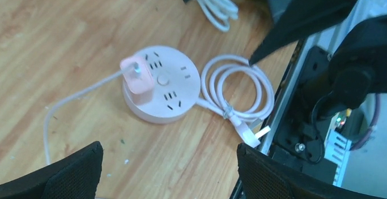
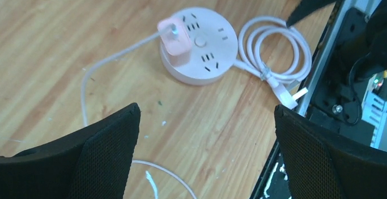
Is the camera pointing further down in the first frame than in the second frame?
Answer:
no
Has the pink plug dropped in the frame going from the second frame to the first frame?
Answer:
yes
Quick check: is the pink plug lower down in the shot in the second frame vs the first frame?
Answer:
no
